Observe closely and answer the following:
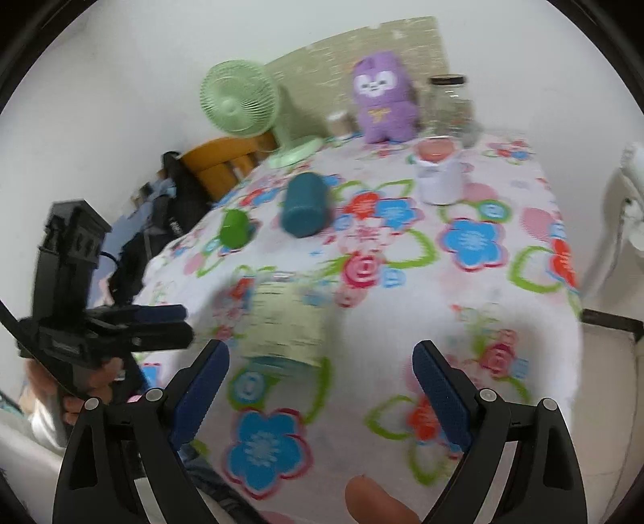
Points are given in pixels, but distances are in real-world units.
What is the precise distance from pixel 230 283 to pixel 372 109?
44.5cm

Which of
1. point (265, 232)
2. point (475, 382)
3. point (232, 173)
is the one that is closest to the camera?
point (475, 382)

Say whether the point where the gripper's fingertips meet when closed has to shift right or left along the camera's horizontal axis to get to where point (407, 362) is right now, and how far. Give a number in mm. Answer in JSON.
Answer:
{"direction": "right", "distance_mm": 69}

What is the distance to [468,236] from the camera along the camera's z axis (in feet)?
0.785

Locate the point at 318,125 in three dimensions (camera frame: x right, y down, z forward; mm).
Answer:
(-6, -438, 631)

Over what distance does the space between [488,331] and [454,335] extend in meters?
0.032

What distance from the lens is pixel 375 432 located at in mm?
155

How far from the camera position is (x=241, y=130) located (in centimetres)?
50.9

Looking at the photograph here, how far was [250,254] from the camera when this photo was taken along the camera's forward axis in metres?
0.371

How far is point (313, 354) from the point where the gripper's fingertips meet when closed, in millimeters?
96

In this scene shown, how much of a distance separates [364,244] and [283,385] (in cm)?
18.1

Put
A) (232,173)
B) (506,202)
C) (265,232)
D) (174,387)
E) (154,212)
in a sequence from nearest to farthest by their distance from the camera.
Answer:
(174,387) < (506,202) < (265,232) < (232,173) < (154,212)

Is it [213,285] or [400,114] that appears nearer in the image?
[213,285]

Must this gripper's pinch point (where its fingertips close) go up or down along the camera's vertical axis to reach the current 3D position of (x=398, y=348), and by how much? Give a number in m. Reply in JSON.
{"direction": "down", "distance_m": 0.025}

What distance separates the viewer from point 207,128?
801 mm

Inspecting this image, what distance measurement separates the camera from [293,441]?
0.170 m

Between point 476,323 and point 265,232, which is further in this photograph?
point 265,232

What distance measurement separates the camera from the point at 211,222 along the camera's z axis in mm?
533

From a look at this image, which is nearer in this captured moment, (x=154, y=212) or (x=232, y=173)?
(x=232, y=173)

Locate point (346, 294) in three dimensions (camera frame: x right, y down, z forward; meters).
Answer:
(0.027, 0.020, 0.252)

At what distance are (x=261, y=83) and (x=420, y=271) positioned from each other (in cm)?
49.3

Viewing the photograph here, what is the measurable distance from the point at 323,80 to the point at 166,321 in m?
0.649

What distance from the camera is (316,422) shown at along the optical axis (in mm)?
176

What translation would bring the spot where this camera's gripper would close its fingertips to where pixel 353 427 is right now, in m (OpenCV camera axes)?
(0.024, 0.081, 0.035)

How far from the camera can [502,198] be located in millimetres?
254

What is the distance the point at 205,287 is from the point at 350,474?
329mm

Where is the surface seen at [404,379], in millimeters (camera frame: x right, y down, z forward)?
(66, 82, 174)
